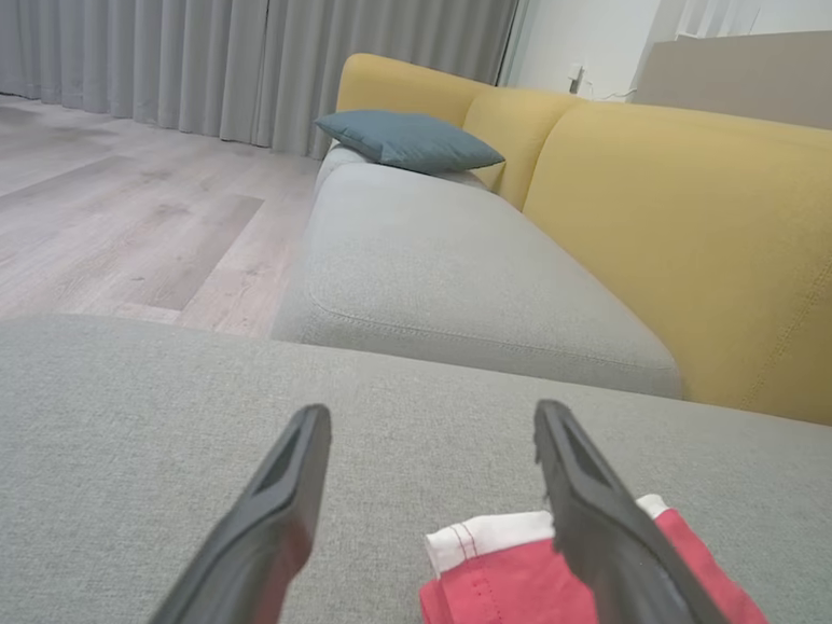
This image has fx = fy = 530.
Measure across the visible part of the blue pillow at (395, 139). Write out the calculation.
Physical span ≈ 63.5 cm
Edges: (318, 126), (503, 157)
Span in the image = √((503 − 318)² + (157 − 126)²) = 188 px
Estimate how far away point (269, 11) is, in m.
3.09
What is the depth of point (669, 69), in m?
1.53
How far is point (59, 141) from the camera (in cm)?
238.7
